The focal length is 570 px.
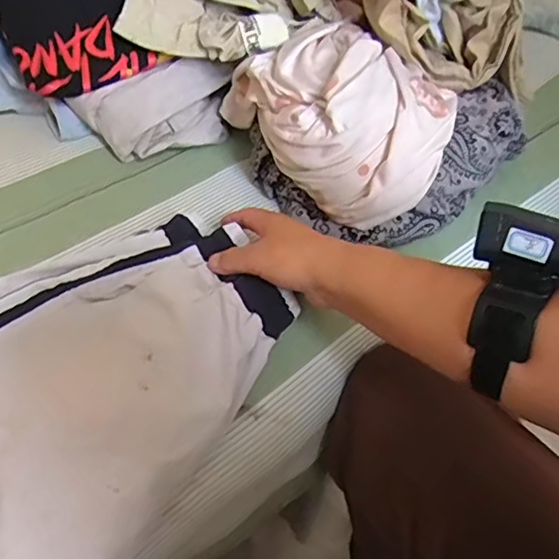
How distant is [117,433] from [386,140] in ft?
0.990

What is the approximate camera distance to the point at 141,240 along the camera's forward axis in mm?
493

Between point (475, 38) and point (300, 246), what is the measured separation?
0.281 meters

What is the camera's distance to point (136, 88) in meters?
0.593

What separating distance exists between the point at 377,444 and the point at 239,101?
0.360 m

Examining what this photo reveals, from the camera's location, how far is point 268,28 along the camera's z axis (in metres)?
0.550

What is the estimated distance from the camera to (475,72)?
547 mm

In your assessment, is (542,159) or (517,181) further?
(542,159)

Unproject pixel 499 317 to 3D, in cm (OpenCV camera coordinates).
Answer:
(12.8, 2.2, 33.5)

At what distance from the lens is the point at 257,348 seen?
17.54 inches

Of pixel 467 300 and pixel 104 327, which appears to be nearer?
pixel 467 300

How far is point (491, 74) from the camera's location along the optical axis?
557 mm

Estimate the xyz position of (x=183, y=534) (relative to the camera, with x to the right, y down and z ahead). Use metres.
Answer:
(-0.071, 0.189, 0.425)

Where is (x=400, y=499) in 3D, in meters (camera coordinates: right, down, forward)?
(0.093, 0.170, 0.443)

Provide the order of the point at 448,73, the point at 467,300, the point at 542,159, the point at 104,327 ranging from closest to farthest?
the point at 467,300 < the point at 104,327 < the point at 448,73 < the point at 542,159

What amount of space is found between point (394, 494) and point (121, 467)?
208mm

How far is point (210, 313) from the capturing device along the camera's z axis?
1.430 feet

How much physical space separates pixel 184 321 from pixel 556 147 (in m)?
0.845

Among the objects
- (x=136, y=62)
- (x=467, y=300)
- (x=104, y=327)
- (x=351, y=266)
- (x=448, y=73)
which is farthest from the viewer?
(x=136, y=62)

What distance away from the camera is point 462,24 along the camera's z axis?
0.537 meters

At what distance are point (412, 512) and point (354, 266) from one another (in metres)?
0.198

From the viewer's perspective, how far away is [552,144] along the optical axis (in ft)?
3.303

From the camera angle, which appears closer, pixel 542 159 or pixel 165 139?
pixel 165 139
